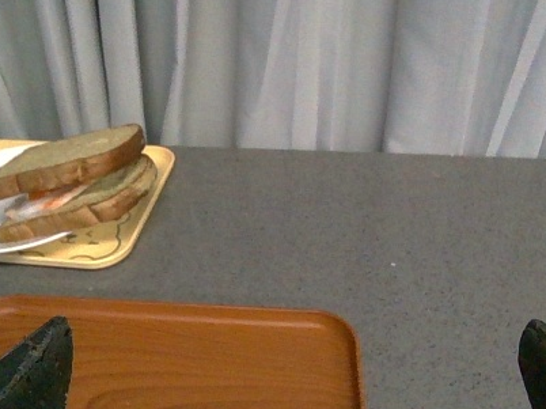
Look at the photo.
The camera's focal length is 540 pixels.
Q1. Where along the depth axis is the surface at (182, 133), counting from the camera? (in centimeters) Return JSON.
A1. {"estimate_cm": 69.4}

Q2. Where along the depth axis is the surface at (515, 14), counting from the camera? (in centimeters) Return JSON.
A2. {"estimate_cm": 55.7}

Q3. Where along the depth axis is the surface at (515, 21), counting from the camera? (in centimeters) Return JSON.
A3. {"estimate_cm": 56.1}

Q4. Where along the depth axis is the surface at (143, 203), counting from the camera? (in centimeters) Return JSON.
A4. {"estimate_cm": 57.4}

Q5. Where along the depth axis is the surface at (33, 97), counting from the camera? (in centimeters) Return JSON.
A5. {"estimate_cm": 68.9}

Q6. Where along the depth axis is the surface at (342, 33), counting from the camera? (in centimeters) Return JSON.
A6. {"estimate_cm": 60.9}

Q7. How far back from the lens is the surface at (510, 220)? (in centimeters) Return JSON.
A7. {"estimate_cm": 56.1}

